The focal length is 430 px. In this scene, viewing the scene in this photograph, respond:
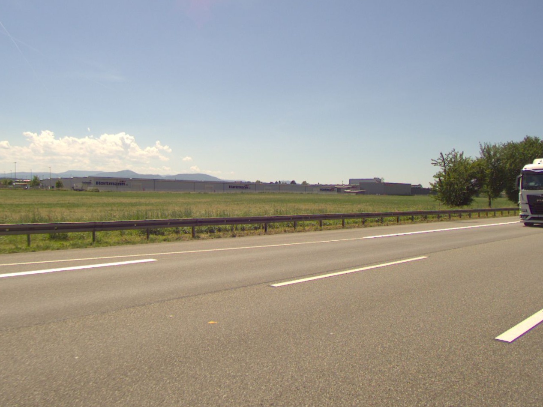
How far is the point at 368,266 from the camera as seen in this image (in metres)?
9.32

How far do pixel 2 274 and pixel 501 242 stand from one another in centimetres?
1464

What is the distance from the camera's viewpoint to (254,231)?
1751 centimetres

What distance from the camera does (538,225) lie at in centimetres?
2429

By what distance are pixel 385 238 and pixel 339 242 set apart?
2215 mm

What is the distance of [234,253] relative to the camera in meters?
11.1

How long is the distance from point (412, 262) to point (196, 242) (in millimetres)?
6672

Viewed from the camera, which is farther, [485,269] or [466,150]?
[466,150]

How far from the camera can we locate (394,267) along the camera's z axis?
9356mm

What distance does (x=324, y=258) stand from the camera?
1047cm

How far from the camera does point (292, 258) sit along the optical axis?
1021cm

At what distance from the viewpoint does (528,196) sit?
25.6 metres

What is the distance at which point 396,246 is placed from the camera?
44.2ft

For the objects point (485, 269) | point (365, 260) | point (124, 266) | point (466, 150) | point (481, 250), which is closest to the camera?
point (124, 266)

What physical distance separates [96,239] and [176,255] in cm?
416

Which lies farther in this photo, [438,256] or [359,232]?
[359,232]

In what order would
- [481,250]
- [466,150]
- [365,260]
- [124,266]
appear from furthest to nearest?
[466,150] > [481,250] > [365,260] > [124,266]

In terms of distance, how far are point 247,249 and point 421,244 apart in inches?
221

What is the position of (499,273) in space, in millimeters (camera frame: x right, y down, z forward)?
(4400, 1316, 8854)

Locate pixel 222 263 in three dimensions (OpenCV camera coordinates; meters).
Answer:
(-1.09, 1.27, 9.27)

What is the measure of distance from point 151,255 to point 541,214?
2330 cm

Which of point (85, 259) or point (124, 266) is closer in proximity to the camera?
point (124, 266)

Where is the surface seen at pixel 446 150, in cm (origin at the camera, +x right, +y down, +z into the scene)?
(1896, -559, 4907)
